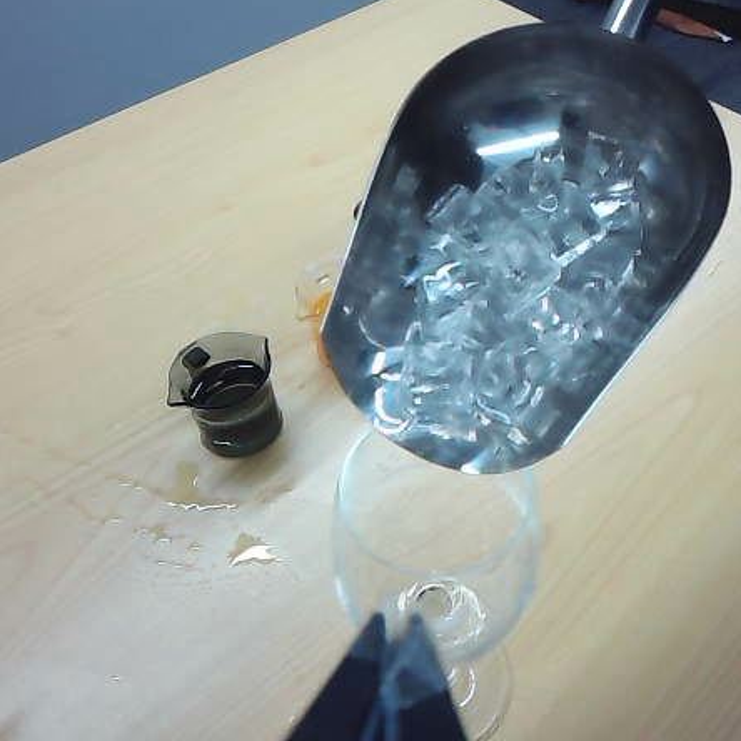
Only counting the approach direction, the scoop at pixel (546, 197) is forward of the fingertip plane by 7.9 inches.
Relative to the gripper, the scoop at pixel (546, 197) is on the right.
